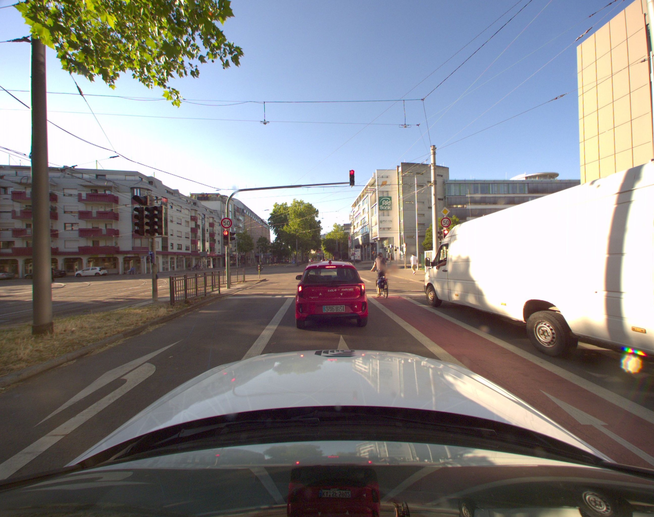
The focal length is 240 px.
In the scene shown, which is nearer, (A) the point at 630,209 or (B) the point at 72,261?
(A) the point at 630,209

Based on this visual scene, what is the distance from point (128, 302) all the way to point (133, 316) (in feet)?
17.8

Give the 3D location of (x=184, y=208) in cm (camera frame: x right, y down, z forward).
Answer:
(-3332, -1094, 5537)

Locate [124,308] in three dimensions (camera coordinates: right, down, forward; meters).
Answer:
(-6.82, 1.67, 8.06)

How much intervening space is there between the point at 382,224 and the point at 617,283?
212 ft

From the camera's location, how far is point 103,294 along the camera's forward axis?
518 inches

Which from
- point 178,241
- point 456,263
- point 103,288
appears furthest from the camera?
point 178,241

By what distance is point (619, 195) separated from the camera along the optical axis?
9.81 ft

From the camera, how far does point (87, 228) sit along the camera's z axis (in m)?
39.9

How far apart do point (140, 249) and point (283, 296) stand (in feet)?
141

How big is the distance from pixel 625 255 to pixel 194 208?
67499mm

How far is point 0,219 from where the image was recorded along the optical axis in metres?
37.6

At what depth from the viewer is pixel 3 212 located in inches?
1489

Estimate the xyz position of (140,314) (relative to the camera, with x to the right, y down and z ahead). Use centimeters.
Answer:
(-496, 146, 636)

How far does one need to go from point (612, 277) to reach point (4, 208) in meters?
64.7

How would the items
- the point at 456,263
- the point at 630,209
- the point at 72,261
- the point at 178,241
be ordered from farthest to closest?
the point at 178,241 → the point at 72,261 → the point at 456,263 → the point at 630,209

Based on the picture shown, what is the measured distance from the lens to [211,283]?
10.3 m

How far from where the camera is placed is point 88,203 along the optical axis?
3974cm

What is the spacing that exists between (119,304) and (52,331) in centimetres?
610

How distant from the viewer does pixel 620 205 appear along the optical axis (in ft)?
9.73

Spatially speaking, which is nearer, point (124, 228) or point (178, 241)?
point (124, 228)

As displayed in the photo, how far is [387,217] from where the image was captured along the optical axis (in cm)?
6622

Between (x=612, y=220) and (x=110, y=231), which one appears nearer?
(x=612, y=220)
